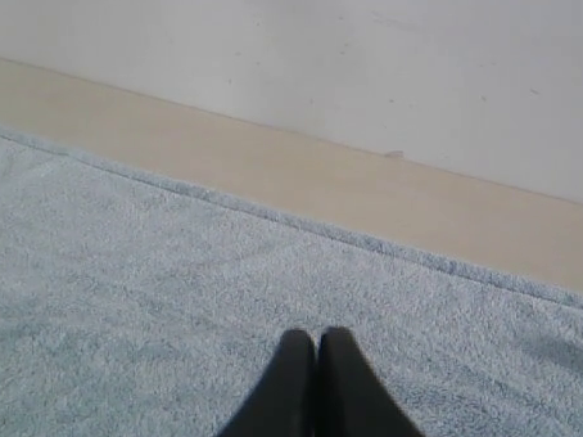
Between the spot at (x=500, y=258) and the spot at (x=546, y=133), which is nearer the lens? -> The spot at (x=500, y=258).
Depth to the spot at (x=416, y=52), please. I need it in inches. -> 25.1 inches.
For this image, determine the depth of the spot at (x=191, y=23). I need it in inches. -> 29.3 inches.
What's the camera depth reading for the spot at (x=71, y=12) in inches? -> 32.2 inches.
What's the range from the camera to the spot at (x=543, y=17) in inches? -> 22.3 inches.
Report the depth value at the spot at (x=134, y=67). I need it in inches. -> 32.1 inches.
